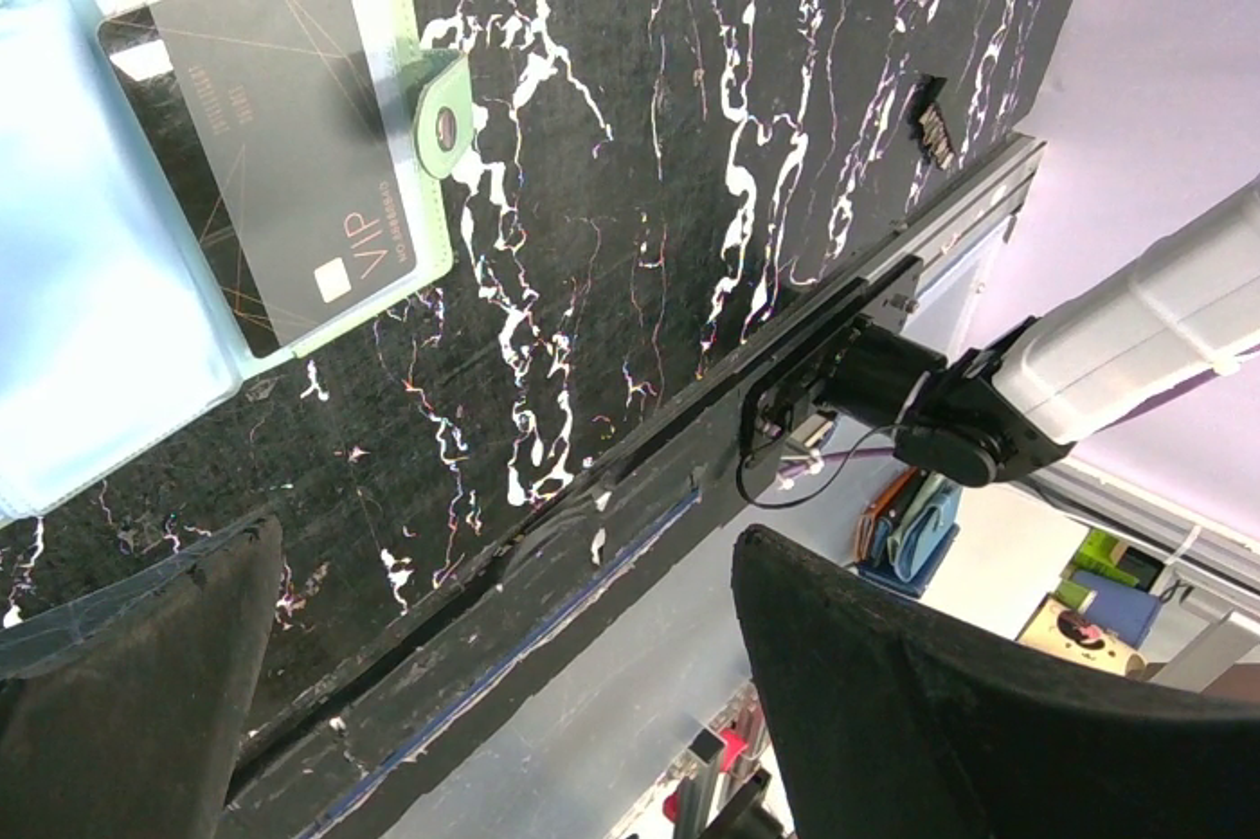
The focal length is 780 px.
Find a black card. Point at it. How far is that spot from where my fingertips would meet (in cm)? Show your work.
Where the fingertips would meet: at (502, 532), depth ≈ 14.9 cm
Black card: at (245, 80), depth ≈ 16.6 cm
Ahead = object depth - fingertip depth = 16.6 - 14.9 = 1.7 cm
Right of the fingertips ≈ -5.5 cm
Down from the fingertips ≈ -9.5 cm
Distance = sqrt(ahead^2 + right^2 + down^2) = sqrt(1.7^2 + (-5.5)^2 + (-9.5)^2) = 11.1 cm
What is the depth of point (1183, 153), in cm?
55.7
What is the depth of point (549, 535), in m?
0.391
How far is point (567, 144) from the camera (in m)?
0.259
